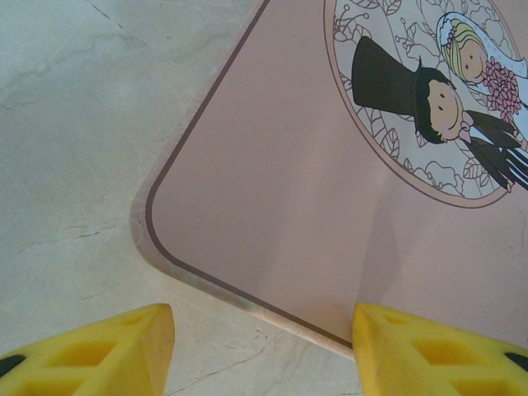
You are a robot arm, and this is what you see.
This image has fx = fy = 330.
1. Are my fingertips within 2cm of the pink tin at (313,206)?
no
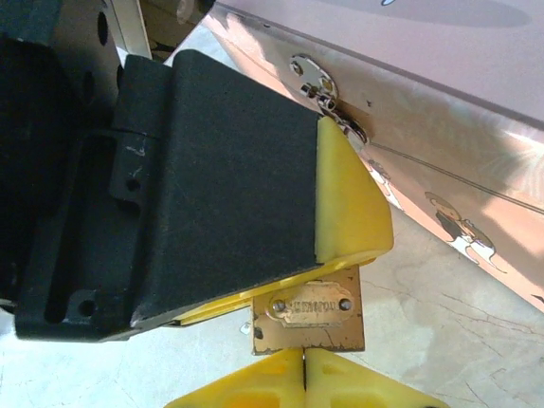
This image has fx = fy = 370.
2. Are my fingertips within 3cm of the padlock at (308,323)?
yes
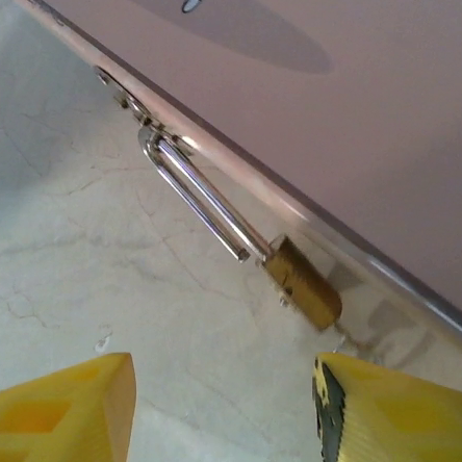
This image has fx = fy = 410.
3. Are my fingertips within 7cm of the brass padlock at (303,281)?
yes
